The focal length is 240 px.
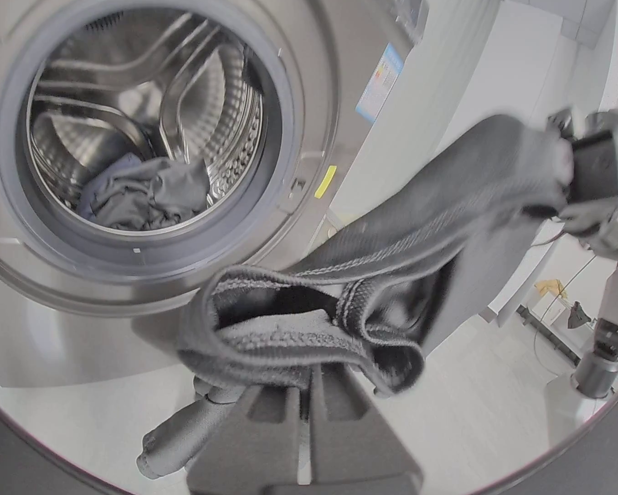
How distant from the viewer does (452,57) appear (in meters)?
1.288

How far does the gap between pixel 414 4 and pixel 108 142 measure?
602 mm

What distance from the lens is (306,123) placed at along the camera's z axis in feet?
0.931

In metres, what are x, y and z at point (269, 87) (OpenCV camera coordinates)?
(-0.044, -0.178, 0.224)

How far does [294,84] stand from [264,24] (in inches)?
3.09

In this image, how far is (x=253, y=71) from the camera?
0.221 m

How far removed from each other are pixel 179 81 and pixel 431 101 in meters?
1.828

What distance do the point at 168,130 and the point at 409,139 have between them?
1.714 metres

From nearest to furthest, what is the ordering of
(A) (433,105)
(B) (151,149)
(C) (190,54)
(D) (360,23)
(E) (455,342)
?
(D) (360,23), (C) (190,54), (B) (151,149), (E) (455,342), (A) (433,105)

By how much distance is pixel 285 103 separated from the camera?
0.237m

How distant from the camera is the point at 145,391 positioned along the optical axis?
39.6cm

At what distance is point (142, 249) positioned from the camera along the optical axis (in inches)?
11.81

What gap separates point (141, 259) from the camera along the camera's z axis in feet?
0.914

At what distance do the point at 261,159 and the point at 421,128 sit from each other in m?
1.826

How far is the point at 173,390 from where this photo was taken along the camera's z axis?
0.434 m

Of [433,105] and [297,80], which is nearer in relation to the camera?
[297,80]

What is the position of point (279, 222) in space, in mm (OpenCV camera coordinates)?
(-48, -40, 378)

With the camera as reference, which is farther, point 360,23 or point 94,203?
point 94,203

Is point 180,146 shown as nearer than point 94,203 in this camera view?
No

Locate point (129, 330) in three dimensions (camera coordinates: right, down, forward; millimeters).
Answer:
(-272, 138, 307)

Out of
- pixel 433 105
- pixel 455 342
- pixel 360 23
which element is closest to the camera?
pixel 360 23

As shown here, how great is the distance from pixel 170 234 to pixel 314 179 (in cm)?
24.3

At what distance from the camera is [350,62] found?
244 mm
